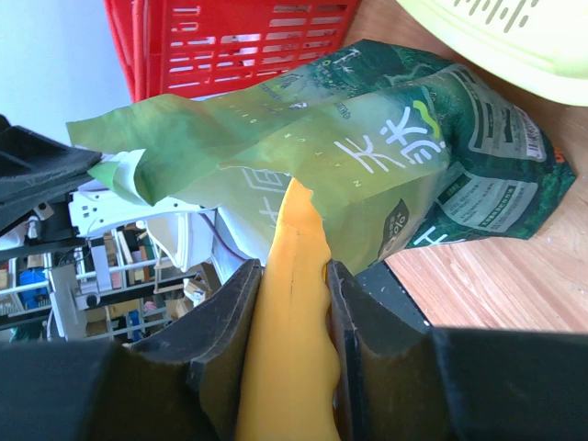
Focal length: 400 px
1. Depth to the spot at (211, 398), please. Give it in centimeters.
6.2 cm.
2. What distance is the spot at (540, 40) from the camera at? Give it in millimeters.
193 mm.
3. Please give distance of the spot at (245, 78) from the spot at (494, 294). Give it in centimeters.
33.7 cm.
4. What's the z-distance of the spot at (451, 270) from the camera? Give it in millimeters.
386 mm.
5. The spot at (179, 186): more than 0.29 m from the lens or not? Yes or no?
No.
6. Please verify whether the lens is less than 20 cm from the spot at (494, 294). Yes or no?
No.
